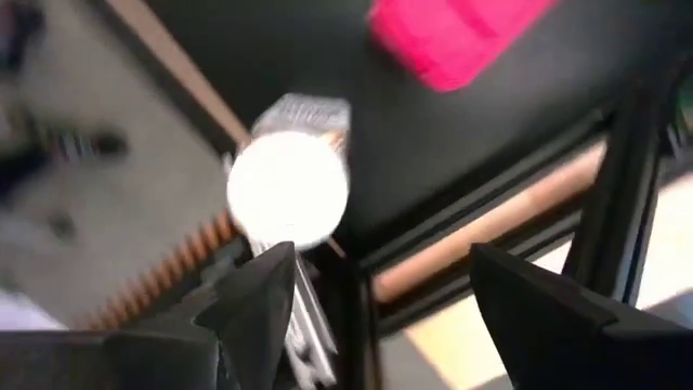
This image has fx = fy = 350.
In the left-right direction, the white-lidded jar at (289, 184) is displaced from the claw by 3 cm left.
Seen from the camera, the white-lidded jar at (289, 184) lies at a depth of 13 cm.
